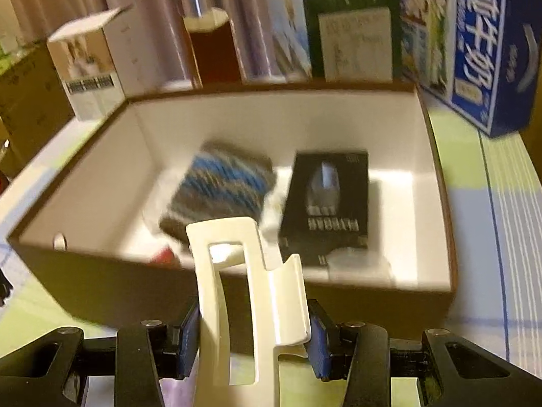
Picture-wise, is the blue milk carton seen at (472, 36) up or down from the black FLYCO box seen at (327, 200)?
Up
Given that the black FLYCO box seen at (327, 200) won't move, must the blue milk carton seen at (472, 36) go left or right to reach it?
Left
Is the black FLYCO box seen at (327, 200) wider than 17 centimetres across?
No
